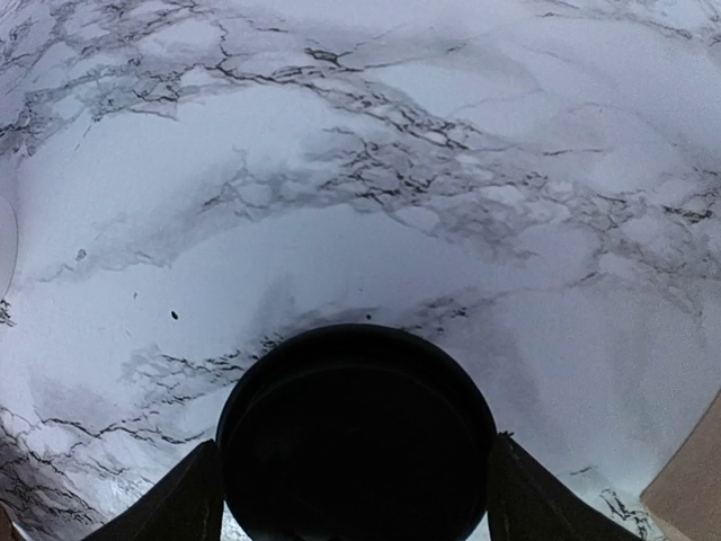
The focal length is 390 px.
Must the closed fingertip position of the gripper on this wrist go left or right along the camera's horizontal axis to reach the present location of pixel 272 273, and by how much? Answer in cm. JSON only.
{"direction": "left", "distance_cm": 2.7}

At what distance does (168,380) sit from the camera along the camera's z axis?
12.1cm

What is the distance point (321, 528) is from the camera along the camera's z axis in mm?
90

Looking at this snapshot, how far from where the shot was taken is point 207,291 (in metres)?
0.12

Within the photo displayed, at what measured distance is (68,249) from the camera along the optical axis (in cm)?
13.1

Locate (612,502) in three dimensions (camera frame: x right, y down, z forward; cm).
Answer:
(9.6, 8.7, 10.3)

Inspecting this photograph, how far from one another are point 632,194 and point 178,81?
182mm

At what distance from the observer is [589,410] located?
10.9 cm

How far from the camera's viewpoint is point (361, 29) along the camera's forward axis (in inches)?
5.21

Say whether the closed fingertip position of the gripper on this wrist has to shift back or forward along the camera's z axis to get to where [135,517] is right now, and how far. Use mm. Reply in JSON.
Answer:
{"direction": "back", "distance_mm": 37}

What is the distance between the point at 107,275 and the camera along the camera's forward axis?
12.8cm

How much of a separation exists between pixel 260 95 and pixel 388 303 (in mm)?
88

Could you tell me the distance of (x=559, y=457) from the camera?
108 millimetres

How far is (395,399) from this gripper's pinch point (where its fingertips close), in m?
0.02

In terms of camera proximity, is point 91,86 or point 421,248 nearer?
point 421,248

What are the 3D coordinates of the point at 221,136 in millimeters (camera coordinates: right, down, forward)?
(-47, -47, 131)

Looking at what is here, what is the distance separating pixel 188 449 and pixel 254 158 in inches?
4.10

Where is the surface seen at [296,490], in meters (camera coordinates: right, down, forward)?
(-0.015, 0.060, 0.092)

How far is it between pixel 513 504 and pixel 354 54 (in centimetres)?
15.2

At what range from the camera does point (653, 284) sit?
11.2cm

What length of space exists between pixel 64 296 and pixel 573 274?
191 mm

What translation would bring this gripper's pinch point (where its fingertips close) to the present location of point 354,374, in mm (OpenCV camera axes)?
(0, -25, 2)

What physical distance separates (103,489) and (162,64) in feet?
0.59

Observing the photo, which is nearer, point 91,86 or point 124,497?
point 124,497
